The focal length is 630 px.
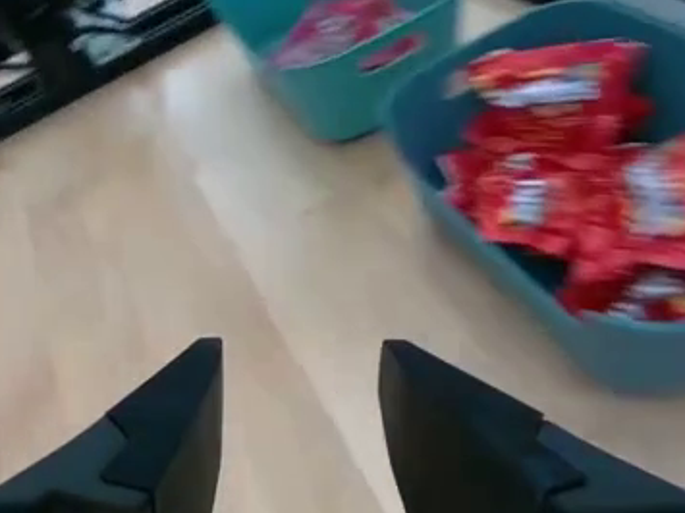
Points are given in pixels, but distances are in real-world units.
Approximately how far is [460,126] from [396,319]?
0.418 feet

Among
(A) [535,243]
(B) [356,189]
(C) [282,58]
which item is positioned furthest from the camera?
(C) [282,58]

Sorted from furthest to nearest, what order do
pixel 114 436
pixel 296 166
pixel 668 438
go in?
pixel 296 166 > pixel 668 438 > pixel 114 436

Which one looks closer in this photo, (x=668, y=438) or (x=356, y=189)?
(x=668, y=438)

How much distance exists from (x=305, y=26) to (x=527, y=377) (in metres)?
0.36

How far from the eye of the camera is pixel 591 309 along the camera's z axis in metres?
0.31

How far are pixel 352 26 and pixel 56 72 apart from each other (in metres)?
0.30

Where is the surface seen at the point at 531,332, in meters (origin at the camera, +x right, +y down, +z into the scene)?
(0.093, 0.038, 0.333)

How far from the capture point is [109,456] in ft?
0.20

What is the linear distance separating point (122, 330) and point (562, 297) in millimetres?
260

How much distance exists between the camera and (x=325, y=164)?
0.45 m

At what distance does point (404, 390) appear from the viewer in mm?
95

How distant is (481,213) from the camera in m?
0.33

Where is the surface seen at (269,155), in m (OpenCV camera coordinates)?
(-0.058, -0.078, 0.475)

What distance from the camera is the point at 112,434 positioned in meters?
0.07

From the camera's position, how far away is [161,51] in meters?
0.62

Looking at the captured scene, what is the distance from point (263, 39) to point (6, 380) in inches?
14.42

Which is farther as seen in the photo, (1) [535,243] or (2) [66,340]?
(2) [66,340]

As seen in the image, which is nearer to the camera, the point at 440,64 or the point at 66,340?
the point at 440,64

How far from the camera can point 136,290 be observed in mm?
415

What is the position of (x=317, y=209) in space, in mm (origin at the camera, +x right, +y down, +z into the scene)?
(-19, -32, 426)

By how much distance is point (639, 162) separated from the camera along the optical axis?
1.070ft

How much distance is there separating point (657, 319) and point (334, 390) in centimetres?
15.1
